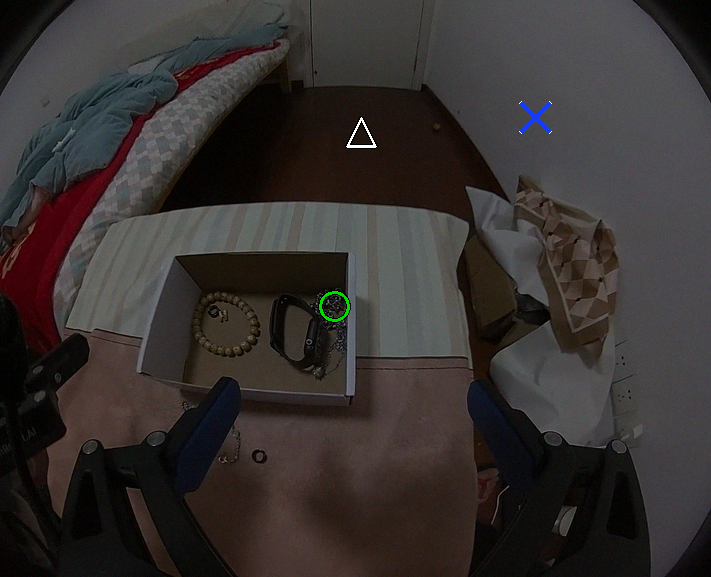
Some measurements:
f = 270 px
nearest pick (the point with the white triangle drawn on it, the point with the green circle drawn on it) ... The point with the green circle drawn on it
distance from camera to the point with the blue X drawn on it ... 64.0 centimetres
